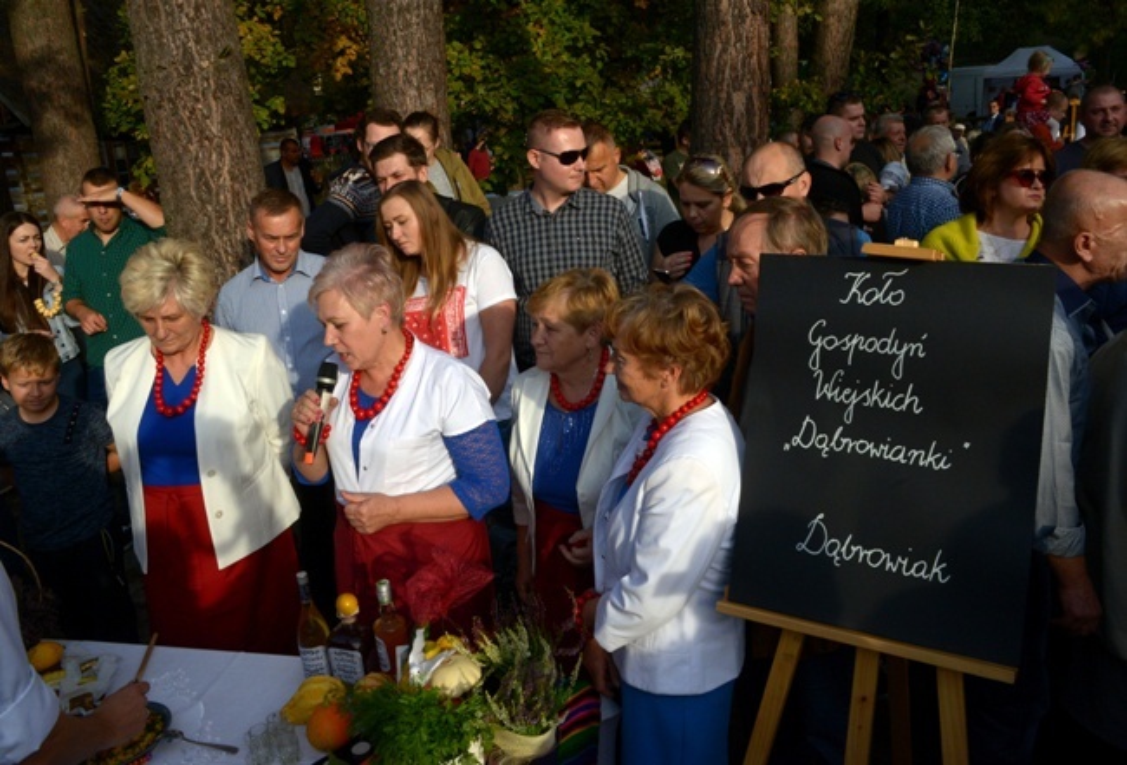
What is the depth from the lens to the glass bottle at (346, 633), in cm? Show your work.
Edge pixels: (354, 595), (346, 684)
Actual size across the line of sight ≈ 24.7 cm
Size in the image = √((354 - 346)² + (684 - 595)²) = 89 px
Focal length ≈ 950 px
Depth = focal length × actual size / size in the image = 950 × 24.7 / 89 = 263.7 cm
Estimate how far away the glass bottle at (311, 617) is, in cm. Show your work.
Edge pixels: (304, 571), (307, 677)
Actual size across the line of sight ≈ 29.7 cm
Size in the image = √((307 - 304)² + (677 - 571)²) = 106 px
Depth = focal length × actual size / size in the image = 950 × 29.7 / 106 = 266.2 cm
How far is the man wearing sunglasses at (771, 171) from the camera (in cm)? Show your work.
Edge pixels: (741, 177), (810, 177)
Actual size across the line of sight ≈ 31.1 cm
Size in the image = 810 - 741 = 69 px
Depth = focal length × actual size / size in the image = 950 × 31.1 / 69 = 428.2 cm
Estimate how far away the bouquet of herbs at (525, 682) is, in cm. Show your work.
Edge pixels: (522, 615), (522, 735)
Actual size across the line of sight ≈ 29.6 cm
Size in the image = 735 - 615 = 120 px
Depth = focal length × actual size / size in the image = 950 × 29.6 / 120 = 234.3 cm
